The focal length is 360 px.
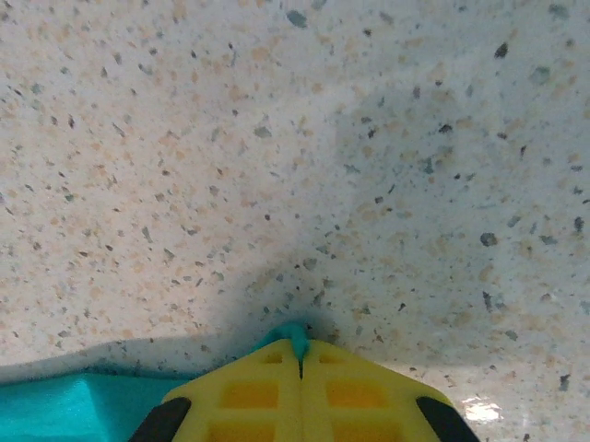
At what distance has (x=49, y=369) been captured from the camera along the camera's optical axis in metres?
0.125

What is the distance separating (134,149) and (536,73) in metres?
0.097

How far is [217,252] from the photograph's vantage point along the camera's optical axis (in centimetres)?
9.9

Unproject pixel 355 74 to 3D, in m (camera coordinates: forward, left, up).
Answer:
(0.081, -0.013, 0.034)

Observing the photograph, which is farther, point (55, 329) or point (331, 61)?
point (55, 329)

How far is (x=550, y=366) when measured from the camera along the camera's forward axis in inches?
3.31

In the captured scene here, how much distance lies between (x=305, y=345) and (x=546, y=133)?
7.0 centimetres

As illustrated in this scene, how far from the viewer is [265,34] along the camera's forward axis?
8.3cm

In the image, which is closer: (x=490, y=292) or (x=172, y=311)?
(x=490, y=292)

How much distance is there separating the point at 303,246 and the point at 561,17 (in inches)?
2.81

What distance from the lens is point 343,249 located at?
9.0 cm

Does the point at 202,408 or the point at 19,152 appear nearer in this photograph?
the point at 202,408

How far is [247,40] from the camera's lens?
0.085 m

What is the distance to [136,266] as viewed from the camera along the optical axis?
106mm

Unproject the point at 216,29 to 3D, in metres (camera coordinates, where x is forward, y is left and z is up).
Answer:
(0.086, 0.019, 0.047)

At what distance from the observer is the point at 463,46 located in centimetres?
7.5

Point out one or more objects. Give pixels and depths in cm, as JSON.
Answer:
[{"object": "shirt", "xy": [64, 410], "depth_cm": 11.6}]

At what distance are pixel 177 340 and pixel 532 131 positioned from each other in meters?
0.107
